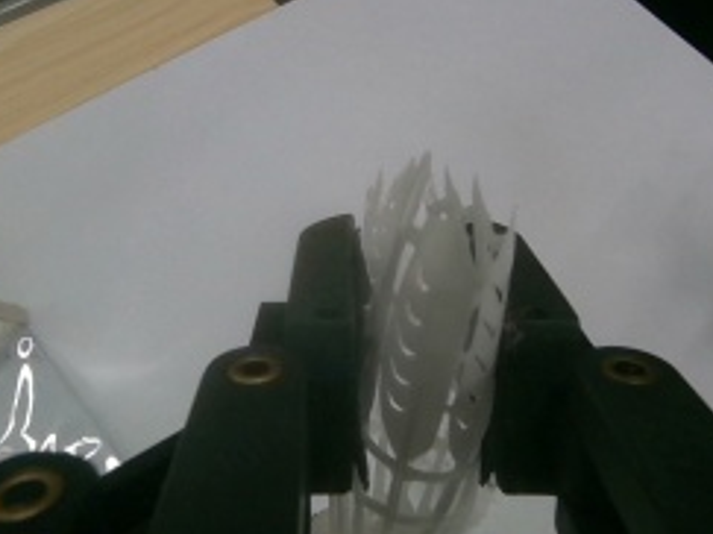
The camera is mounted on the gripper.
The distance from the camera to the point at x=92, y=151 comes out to 390 mm.
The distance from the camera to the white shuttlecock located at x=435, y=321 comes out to 88 mm.
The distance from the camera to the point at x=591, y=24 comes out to 545 mm.
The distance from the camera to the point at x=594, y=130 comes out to 496 mm.
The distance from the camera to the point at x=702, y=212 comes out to 487 mm.
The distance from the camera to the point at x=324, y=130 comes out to 438 mm.
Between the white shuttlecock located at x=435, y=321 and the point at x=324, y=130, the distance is 366 mm.
